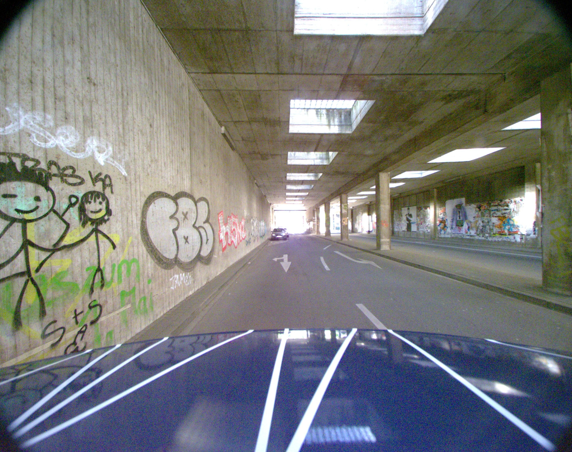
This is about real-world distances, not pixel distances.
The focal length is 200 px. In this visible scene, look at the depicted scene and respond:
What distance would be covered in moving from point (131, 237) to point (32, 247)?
3.52ft

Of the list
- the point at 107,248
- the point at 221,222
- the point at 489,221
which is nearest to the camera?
the point at 107,248

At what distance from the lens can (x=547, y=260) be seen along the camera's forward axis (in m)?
3.80

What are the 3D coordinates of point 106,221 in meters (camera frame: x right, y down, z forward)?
(-2.16, -0.08, 2.40)

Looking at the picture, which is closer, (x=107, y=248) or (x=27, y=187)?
(x=27, y=187)

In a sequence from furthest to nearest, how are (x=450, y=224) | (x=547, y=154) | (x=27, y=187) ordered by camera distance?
(x=450, y=224) > (x=547, y=154) > (x=27, y=187)

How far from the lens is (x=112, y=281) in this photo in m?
2.47

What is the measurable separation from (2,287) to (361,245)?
14736 millimetres

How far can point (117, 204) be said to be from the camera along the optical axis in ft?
8.44

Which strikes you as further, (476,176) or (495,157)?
(476,176)

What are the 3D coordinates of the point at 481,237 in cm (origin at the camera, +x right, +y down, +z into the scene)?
(1325, 66, 1370)

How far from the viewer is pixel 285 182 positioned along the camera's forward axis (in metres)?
15.1

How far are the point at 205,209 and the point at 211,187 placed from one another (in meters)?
0.88

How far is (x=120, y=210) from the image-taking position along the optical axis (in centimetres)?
262

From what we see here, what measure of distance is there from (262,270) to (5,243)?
21.5 feet

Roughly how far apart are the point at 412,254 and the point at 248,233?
29.3 ft

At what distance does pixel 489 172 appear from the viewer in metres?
12.9

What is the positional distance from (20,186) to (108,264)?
3.64 feet

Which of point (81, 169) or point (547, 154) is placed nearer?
point (81, 169)

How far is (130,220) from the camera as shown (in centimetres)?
279

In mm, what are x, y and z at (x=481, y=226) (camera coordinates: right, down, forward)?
(13241, -112, 13713)

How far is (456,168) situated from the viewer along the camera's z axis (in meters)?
12.2

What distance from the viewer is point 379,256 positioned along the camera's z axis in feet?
31.0
